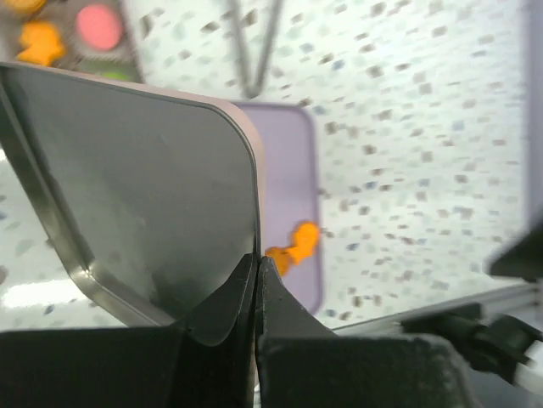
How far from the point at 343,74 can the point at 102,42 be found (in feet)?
1.085

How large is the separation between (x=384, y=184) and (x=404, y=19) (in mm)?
285

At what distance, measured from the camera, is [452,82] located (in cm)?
60.8

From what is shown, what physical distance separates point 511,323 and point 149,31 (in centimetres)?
63.9

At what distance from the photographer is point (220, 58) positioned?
1.409 feet

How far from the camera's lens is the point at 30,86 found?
198 mm

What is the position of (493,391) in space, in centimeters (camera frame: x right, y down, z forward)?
(44.1, 37.6, 66.7)

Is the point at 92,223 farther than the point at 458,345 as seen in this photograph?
No

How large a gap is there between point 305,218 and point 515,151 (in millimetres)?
523

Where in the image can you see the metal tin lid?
(144, 187)

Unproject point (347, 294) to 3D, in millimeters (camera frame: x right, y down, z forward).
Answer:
(110, 137, 518)

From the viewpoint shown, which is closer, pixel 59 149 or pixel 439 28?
pixel 59 149

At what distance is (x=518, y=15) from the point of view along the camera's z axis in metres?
0.685

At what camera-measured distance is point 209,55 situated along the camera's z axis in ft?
1.390

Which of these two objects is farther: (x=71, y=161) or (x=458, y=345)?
(x=458, y=345)

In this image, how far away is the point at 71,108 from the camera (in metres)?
0.190

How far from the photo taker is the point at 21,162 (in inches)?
9.15

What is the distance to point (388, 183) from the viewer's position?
548 mm
